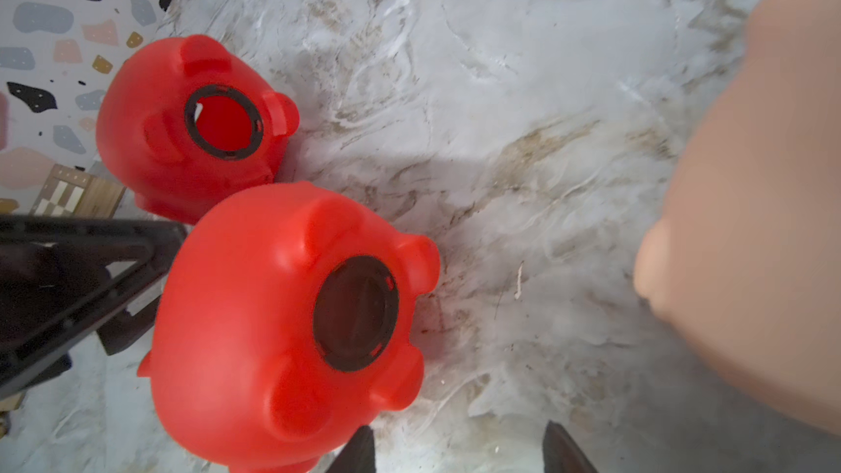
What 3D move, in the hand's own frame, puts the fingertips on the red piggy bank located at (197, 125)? 0.170 m to the left; 0.063 m up; 0.159 m forward
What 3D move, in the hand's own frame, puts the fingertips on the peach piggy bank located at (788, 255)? 0.070 m to the right; 0.056 m up; 0.001 m forward
